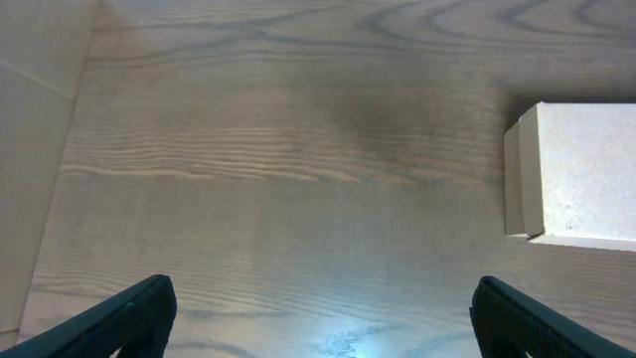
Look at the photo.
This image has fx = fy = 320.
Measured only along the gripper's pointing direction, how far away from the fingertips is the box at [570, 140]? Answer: 231 mm
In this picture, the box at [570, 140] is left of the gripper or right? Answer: right
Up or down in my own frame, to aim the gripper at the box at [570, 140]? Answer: down
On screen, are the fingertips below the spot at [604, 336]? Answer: no
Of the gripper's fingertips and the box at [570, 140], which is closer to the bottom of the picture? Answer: the gripper's fingertips
